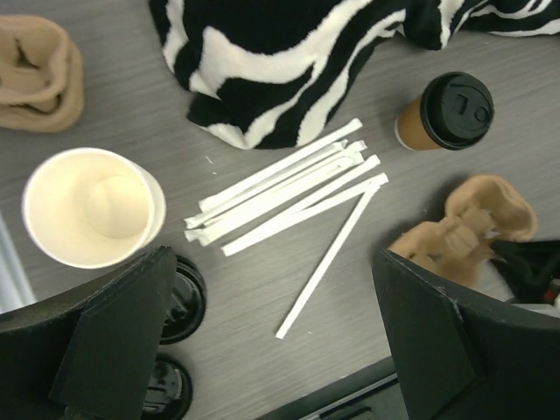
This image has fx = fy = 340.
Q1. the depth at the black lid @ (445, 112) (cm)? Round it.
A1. Depth: 37 cm.

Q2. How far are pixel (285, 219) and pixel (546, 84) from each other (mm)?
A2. Looks like 458 mm.

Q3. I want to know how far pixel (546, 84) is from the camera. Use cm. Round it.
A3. Roughly 52 cm.

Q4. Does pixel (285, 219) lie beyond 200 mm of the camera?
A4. yes

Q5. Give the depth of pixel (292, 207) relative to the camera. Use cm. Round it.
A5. 45 cm from the camera.

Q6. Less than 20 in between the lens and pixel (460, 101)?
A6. yes

